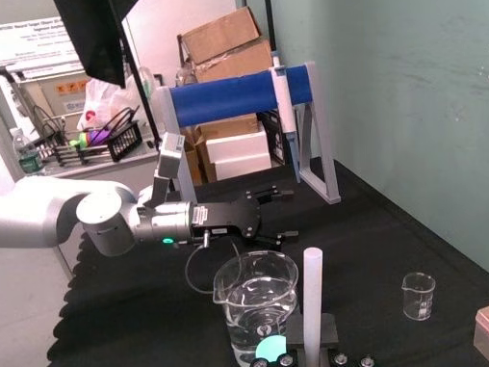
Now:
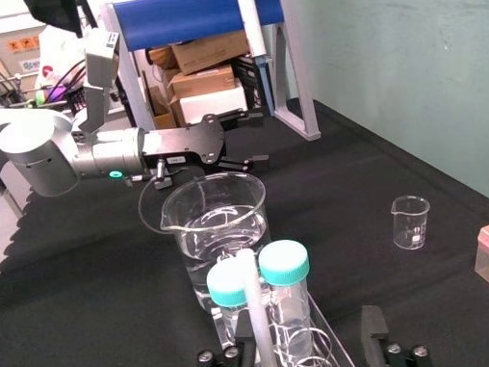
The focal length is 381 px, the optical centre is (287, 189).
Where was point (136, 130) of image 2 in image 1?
[187, 205]
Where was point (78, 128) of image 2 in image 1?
[142, 205]
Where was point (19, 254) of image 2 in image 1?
[77, 301]
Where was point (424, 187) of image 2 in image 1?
[432, 258]
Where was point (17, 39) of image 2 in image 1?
[64, 83]
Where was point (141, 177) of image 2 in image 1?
[186, 241]
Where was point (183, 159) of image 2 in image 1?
[225, 230]
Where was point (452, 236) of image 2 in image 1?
[456, 309]
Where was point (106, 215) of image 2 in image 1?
[150, 268]
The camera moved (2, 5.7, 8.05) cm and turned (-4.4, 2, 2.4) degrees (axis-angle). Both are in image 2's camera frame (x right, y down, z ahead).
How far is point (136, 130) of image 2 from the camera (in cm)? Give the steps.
Match in image 1: (187, 205)
Lens distortion: small
Corrected for the turn = (187, 205) rotated by (4.4, -2, -2.4) degrees = (173, 180)
Shift in y = 180 − 130 = 50 px
Pixels from centre = 180 − 189 = -9 px
Depth = (focal length × move down − pixels from centre × move ahead) ÷ shift = (381 × 5.7 − (-9) × 8.05) ÷ 50 = (2171.7 − (-72.45)) ÷ 50 = 2244.15 ÷ 50 = 44.9 cm
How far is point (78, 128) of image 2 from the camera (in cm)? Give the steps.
Match in image 1: (142, 205)
Lens distortion: small
Corrected for the turn = (142, 205) rotated by (4.4, -2, -2.4) degrees = (127, 182)
Shift in y = 182 − 128 = 54 px
Pixels from centre = 182 − 189 = -7 px
Depth = (focal length × move down − pixels from centre × move ahead) ÷ shift = (381 × 5.7 − (-7) × 8.05) ÷ 54 = (2171.7 − (-56.35)) ÷ 54 = 2228.05 ÷ 54 = 41.3 cm
